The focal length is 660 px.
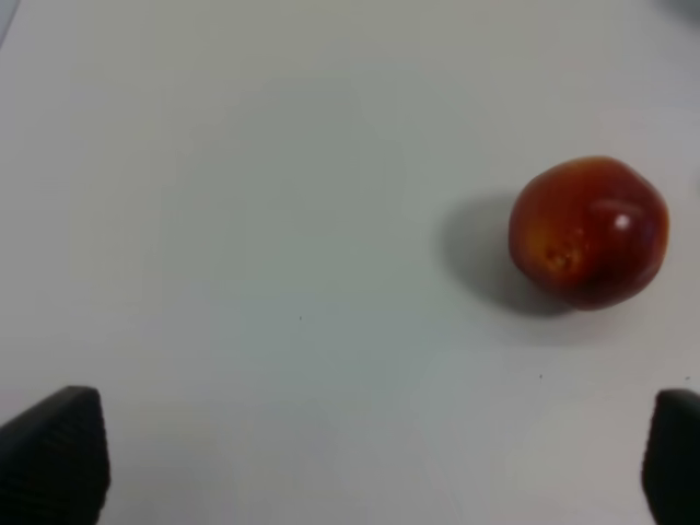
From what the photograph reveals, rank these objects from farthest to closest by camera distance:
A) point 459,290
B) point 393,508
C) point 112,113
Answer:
point 112,113 > point 459,290 > point 393,508

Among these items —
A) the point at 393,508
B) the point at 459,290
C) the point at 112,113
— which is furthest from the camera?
the point at 112,113

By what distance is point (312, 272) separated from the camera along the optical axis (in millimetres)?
370

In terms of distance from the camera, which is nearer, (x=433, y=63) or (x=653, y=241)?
(x=653, y=241)

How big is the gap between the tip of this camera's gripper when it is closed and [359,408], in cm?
21.5

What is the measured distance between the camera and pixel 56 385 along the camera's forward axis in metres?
0.340

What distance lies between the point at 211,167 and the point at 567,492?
0.266 metres

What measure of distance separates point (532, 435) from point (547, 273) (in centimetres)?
8.0

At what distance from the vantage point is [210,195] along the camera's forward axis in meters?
0.396

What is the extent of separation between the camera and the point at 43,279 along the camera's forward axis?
37.0 cm

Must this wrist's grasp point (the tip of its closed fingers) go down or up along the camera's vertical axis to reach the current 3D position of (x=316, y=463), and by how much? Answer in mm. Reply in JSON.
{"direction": "down", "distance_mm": 65}

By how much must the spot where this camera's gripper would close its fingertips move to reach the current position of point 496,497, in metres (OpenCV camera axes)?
(0.062, 0.078, 0.190)

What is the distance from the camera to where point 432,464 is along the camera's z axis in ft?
1.054

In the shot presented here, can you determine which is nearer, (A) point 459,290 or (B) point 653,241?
(B) point 653,241

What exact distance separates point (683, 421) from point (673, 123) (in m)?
0.358

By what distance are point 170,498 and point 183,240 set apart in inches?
5.56

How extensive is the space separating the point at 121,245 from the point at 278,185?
0.315 ft

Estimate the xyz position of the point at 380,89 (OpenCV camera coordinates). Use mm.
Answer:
(16, -116, 434)

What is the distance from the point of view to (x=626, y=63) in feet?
1.449

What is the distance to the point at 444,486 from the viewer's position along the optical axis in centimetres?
31.6

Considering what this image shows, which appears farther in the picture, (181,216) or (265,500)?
(181,216)

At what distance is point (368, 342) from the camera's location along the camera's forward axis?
35.1 cm

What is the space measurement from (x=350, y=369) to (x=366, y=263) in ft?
0.207

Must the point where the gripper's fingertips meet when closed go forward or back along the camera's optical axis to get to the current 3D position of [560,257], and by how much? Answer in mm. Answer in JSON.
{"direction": "forward", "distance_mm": 192}

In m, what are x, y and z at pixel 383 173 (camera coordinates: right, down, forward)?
(0.017, -0.057, 0.403)

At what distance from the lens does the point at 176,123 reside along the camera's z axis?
1.385 feet

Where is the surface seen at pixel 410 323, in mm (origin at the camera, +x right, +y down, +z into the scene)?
(29, 30, 356)
